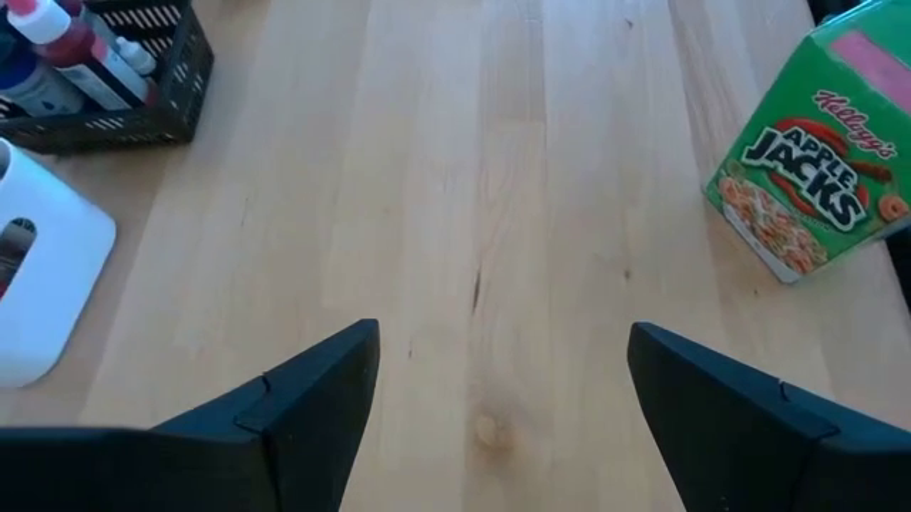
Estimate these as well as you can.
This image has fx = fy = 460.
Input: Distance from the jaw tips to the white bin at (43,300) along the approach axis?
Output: ~15.9cm.
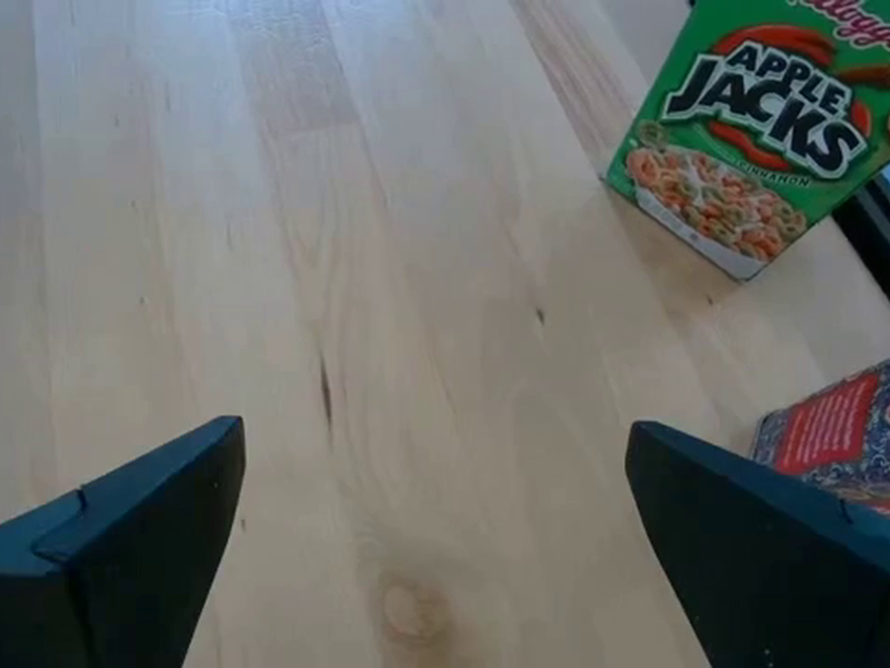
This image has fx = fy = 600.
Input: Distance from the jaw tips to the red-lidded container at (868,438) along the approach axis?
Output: ~4.3cm.
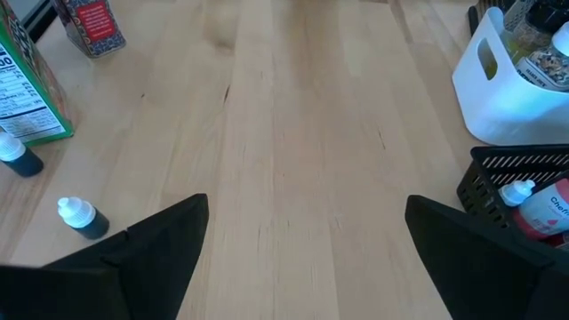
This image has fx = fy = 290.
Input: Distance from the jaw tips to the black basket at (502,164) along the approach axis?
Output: ~13.8cm.
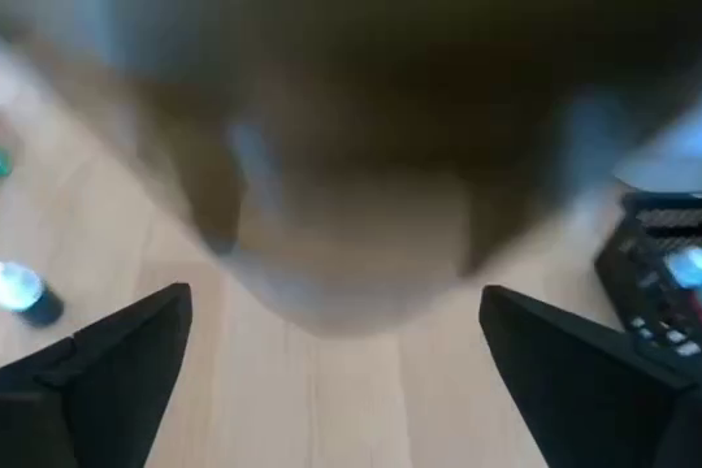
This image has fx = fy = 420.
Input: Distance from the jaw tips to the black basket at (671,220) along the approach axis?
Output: ~12.5cm.
